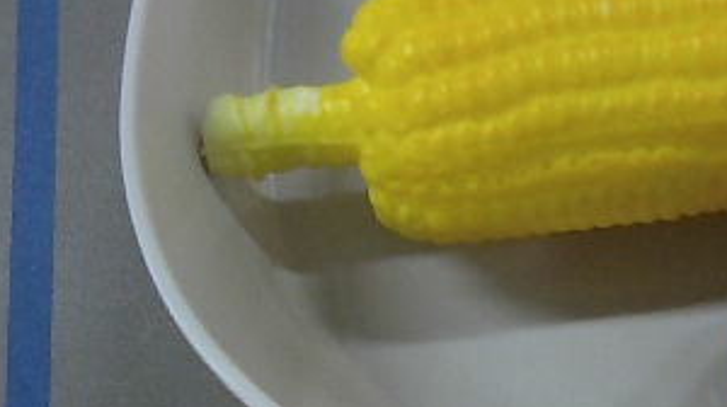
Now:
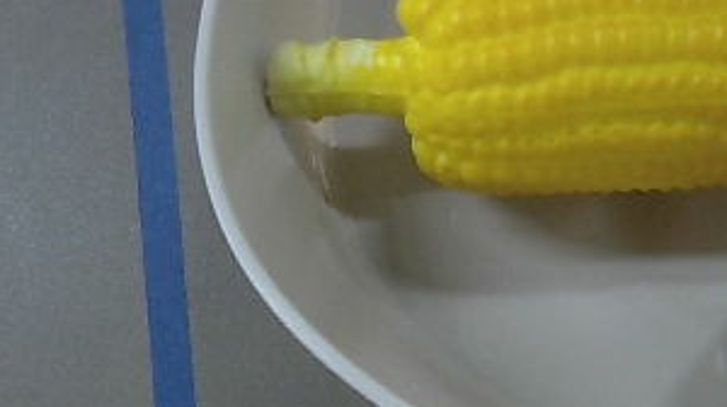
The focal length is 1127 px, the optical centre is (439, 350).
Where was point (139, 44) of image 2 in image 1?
[29, 79]
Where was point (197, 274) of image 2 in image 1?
[65, 333]
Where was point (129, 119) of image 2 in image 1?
[10, 158]
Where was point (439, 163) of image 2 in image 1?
moved
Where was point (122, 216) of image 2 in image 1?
out of view
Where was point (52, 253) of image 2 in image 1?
out of view
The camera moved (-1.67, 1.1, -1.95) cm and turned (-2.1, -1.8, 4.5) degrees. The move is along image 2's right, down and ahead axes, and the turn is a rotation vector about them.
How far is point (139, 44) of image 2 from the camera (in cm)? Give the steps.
In image 1: (29, 79)
Lens distortion: small
With the camera's turn undone = (29, 79) rotated by (2.1, 1.8, -4.5) degrees = (44, 70)
Disparity in x = 44 − 139 = -95 px
Pixels from centre = 44 − 439 = -395 px
Depth = (focal length × move right − pixels from centre × move ahead) / disparity = (1127 × (-1.67) − (-395) × (-1.95)) / (-95) = (-1882.09 − 770.25) / (-95) = -2652.34 / (-95) = 27.9 cm
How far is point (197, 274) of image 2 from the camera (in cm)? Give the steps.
In image 1: (65, 333)
Lens distortion: small
With the camera's turn undone = (65, 333) rotated by (2.1, 1.8, -4.5) degrees = (102, 320)
Disparity in x = 102 − 197 = -95 px
Pixels from centre = 102 − 439 = -337 px
Depth = (focal length × move right − pixels from centre × move ahead) / disparity = (1127 × (-1.67) − (-337) × (-1.95)) / (-95) = (-1882.09 − 657.15) / (-95) = -2539.24 / (-95) = 26.7 cm
